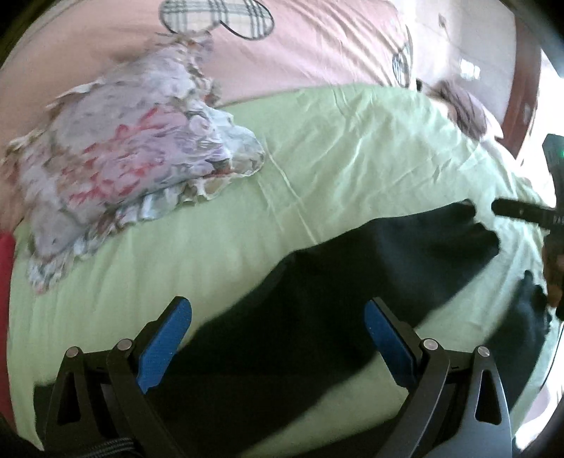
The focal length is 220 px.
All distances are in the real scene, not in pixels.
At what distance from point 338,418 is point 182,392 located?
13.1 centimetres

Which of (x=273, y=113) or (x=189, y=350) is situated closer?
(x=189, y=350)

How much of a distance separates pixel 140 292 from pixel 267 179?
213 mm

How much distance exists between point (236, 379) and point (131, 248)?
198 millimetres

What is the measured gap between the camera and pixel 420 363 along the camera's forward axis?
5.8cm

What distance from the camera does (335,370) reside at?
0.473ft

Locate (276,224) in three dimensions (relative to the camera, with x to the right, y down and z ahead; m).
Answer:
(-0.001, -0.014, 0.248)

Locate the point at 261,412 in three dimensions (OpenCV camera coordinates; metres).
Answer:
(-0.013, 0.136, 0.127)

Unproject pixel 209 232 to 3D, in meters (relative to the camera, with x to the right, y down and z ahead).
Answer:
(-0.078, -0.005, 0.243)

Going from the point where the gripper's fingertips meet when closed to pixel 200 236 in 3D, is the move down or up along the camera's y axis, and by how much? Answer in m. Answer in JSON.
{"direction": "up", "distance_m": 0.035}

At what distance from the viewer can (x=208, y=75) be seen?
282 millimetres

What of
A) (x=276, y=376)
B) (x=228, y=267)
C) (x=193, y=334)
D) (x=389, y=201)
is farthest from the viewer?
(x=389, y=201)

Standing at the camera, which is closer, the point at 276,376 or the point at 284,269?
the point at 276,376

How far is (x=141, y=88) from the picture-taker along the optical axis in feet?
0.643

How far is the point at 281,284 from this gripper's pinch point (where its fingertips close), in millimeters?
54

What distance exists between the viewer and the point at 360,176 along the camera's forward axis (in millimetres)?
277

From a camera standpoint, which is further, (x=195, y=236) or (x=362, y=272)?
(x=195, y=236)

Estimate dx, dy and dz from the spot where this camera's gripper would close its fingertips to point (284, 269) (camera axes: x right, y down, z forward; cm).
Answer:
(0.7, -0.6, 6.4)

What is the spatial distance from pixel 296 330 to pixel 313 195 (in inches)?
6.53

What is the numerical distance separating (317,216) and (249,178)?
0.360 ft

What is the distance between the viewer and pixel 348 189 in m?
0.266

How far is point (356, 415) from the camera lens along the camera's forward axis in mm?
127

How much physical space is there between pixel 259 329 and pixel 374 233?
0.139 meters

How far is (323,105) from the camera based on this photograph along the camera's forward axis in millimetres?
376

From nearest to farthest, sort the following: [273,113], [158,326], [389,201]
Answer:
[158,326] < [389,201] < [273,113]

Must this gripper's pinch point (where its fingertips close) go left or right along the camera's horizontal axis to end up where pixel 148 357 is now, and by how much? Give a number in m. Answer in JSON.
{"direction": "left", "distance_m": 0.049}

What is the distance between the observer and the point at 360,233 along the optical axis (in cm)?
20.6
